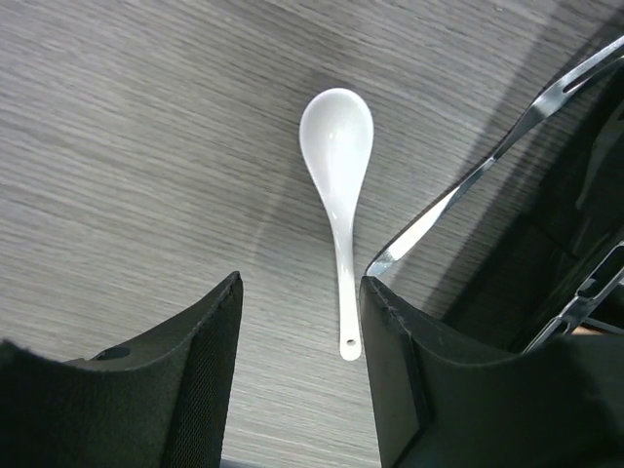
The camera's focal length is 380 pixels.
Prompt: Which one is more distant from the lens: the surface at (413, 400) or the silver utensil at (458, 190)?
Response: The silver utensil at (458, 190).

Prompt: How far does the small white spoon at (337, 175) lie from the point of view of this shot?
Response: Roughly 5.6 inches.

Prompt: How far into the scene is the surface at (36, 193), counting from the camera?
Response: Roughly 5.8 inches.

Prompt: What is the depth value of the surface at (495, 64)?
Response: Roughly 5.1 inches.

